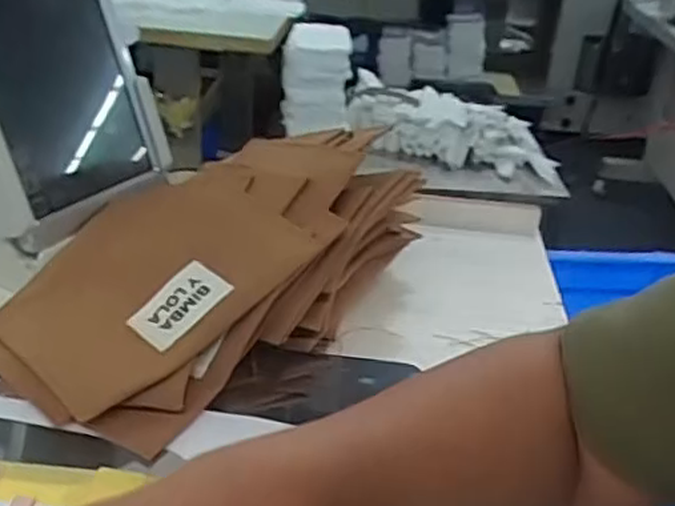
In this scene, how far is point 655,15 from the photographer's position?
2.62m

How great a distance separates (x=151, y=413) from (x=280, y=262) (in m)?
0.12

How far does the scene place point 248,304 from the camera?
1.485 ft

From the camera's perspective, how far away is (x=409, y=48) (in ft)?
8.92

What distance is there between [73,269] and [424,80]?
238.1cm

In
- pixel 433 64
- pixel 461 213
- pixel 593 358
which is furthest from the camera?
pixel 433 64

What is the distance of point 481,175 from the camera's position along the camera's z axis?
67.96 inches

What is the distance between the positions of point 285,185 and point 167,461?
218mm

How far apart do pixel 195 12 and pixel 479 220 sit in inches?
53.12

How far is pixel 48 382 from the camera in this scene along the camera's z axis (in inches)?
16.50

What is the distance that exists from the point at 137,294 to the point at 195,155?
5.705 feet

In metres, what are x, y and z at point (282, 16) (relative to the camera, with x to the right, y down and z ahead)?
(-0.143, -0.618, 1.944)

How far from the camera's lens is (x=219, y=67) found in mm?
2686

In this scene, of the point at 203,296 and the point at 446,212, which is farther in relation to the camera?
the point at 446,212

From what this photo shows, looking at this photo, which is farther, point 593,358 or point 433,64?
point 433,64

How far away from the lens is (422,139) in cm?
178.7

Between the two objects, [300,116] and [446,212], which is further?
[300,116]

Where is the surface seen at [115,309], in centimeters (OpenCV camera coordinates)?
(-13.9, 3.5, 46.3)

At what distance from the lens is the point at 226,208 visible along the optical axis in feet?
1.66

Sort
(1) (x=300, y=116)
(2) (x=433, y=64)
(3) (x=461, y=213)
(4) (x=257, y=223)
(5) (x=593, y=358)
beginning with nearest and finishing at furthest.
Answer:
(5) (x=593, y=358) < (4) (x=257, y=223) < (3) (x=461, y=213) < (1) (x=300, y=116) < (2) (x=433, y=64)

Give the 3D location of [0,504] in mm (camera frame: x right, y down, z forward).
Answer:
(-165, 123, 361)

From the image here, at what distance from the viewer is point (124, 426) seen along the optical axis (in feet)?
1.32

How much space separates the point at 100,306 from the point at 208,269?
72mm
